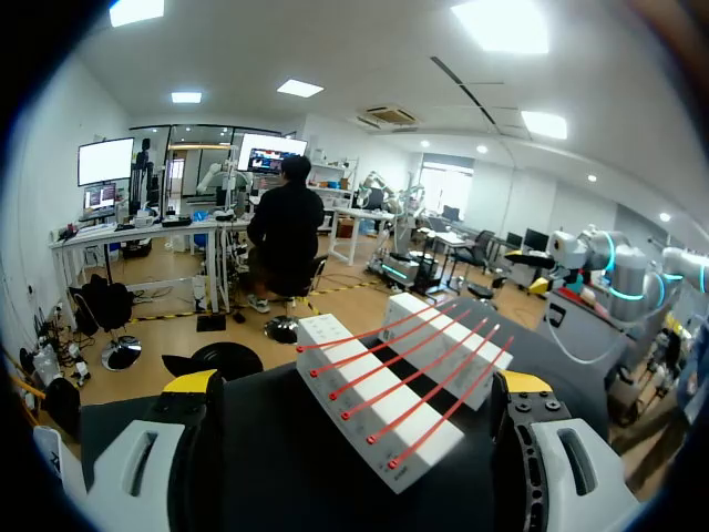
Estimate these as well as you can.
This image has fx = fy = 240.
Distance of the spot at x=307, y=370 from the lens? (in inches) 13.8 inches
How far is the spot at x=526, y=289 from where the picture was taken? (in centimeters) 386.2 centimeters
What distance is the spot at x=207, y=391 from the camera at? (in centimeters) 7.7 centimeters
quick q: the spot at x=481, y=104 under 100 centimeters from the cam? No
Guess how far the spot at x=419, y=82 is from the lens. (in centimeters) 209.9 centimeters
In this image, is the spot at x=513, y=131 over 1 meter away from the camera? Yes
